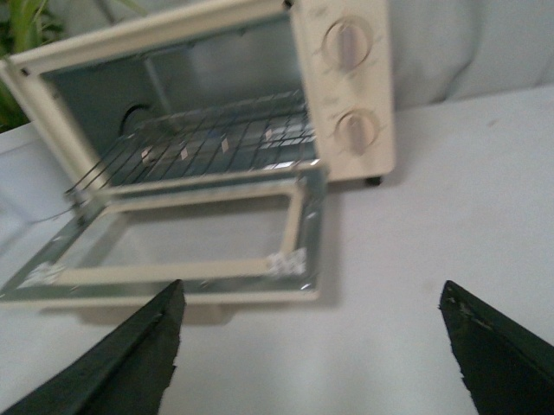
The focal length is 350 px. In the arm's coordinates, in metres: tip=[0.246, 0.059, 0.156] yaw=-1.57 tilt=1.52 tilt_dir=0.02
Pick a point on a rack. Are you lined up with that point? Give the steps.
Rack: at (264, 133)
Where the gripper would land if lowered vertically: below the image
Offset right in the image ≈ -0.048 m
Offset up in the image ≈ 0.350 m
Image right, in the arm's axes = (cos(yaw), sin(yaw)) = (cos(-1.57), sin(-1.57)) = (0.001, -1.000)
Image up, in the arm's axes = (-sin(yaw), cos(yaw)) = (1.000, 0.001)
Move = offset right × image right + offset up × image up = -0.048 × (0.001, -1.000) + 0.350 × (1.000, 0.001) = (0.350, 0.048) m
Target = tip + move = (0.246, 0.059) + (0.350, 0.048) = (0.596, 0.107) m
Distance to move = √(0.350² + 0.048²) = 0.353 m
Lined up (within 0.02 m)? 0.353 ≥ 0.02, so no
